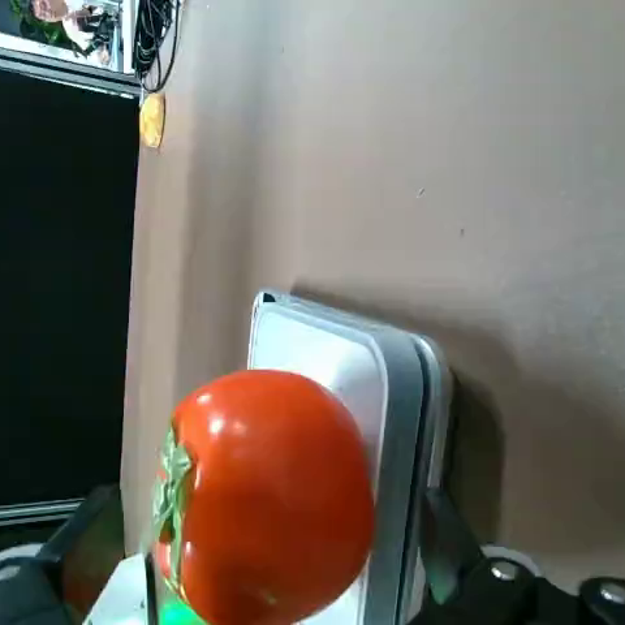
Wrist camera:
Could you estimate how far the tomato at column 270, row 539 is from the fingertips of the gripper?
21 millimetres
